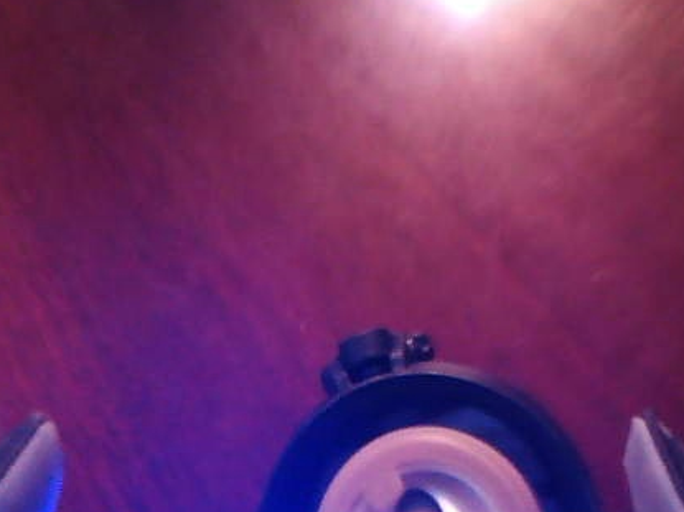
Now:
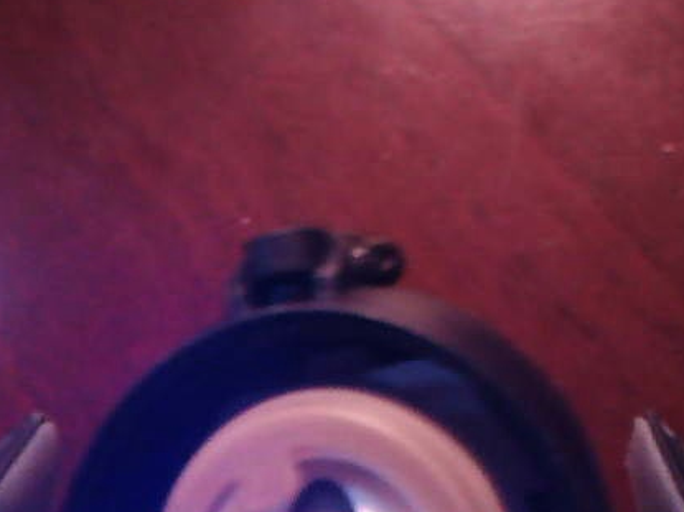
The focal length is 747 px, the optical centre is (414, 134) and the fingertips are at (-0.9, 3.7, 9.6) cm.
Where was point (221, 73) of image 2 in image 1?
[285, 219]
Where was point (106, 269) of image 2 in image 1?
[201, 362]
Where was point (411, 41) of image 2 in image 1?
[419, 198]
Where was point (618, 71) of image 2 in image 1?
[562, 222]
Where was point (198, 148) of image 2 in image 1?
[267, 274]
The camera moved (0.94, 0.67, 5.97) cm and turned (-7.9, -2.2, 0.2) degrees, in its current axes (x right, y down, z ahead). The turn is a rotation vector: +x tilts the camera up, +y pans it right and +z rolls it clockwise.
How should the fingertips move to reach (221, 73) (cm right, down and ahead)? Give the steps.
In image 1: (285, 219)
Lens distortion: small
Corrected for the turn = (285, 219) rotated by (7.9, 2.2, -0.2) degrees = (315, 116)
Shift in x = 315 - 221 = 94 px
Pixels from centre = 315 - 414 = -99 px
Depth = (focal length · move right - pixels from centre · move ahead) / shift = (747 · 0.94 - (-99) · 5.97) / 94 = (702.18 - (-591.03)) / 94 = 1293.21 / 94 = 13.8 cm
Right of the camera = (x - centre x) · depth / focal length = (221 - 414) · 13.8 / 747 = -3.6 cm
Down from the camera = (y - centre y) · depth / focal length = (73 - 134) · 13.8 / 747 = -1.1 cm
From the fingertips = (right, down, depth) - fingertips = (-3.6, -1.1, 13.8) - (-0.9, 3.7, 9.6) = (-2.7, -4.8, 4.2) cm
Between the fingers? no
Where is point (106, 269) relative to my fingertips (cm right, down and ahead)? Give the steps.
In image 1: (201, 362)
Lens distortion: small
Corrected for the turn = (201, 362) rotated by (7.9, 2.2, -0.2) degrees = (238, 252)
Shift in x = 238 - 106 = 132 px
Pixels from centre = 238 - 414 = -176 px
Depth = (focal length · move right - pixels from centre · move ahead) / shift = (747 · 0.94 - (-176) · 5.97) / 132 = (702.18 - (-1050.72)) / 132 = 1752.9 / 132 = 13.3 cm
Right of the camera = (x - centre x) · depth / focal length = (106 - 414) · 13.3 / 747 = -5.5 cm
Down from the camera = (y - centre y) · depth / focal length = (269 - 134) · 13.3 / 747 = 2.4 cm
From the fingertips = (right, down, depth) - fingertips = (-5.5, 2.4, 13.3) - (-0.9, 3.7, 9.6) = (-4.6, -1.3, 3.7) cm
Between the fingers? no
